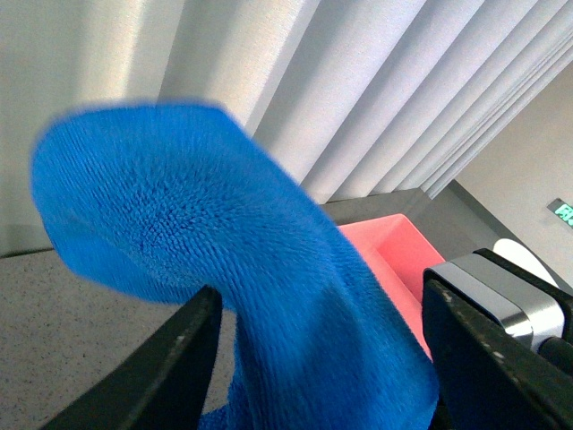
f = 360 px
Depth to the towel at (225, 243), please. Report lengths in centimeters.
10.3 cm

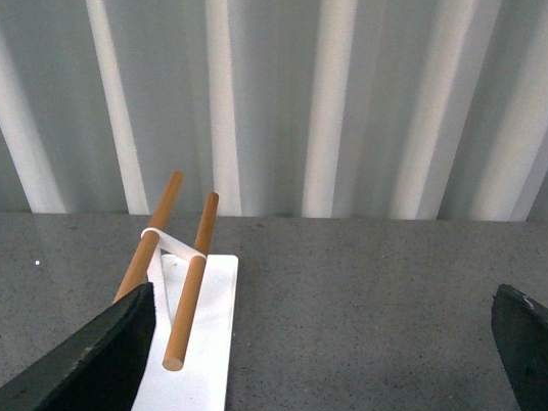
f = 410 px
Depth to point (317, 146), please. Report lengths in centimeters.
61.5 cm

